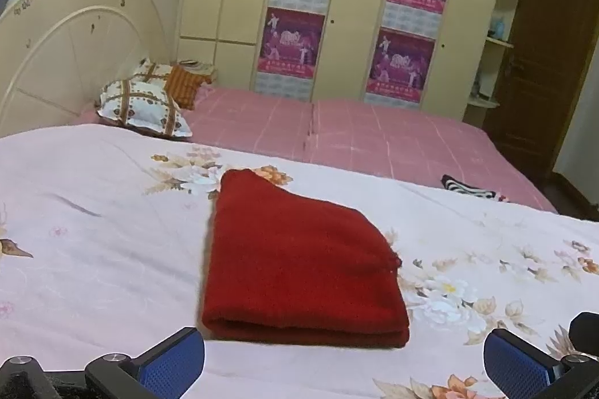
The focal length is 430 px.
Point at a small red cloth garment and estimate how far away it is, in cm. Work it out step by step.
Position in the image: (299, 271)
Edge pixels: (210, 252), (398, 267)
Apparent size = sqrt((398 - 210)**2 + (267 - 252)**2) = 189 px
Actual size ~ 21.9 cm
Distance from the camera = focal length * actual size / apparent size = 430 * 21.9 / 189 = 49.8 cm
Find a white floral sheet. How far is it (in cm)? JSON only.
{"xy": [57, 245], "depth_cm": 45.5}
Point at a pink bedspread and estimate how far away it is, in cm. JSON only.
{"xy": [372, 139], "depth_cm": 174.4}
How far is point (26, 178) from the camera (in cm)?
54.6
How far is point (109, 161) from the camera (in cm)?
66.2
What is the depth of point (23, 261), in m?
0.410
